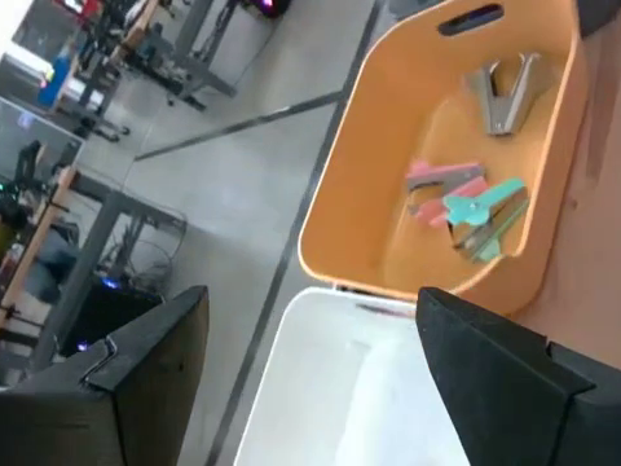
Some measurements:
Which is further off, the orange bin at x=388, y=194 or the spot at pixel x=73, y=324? the spot at pixel x=73, y=324
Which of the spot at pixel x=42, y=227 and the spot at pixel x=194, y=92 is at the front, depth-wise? the spot at pixel x=42, y=227
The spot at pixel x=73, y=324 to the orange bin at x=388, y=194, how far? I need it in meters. 2.58 metres
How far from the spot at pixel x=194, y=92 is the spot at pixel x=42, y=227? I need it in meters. 1.94 metres
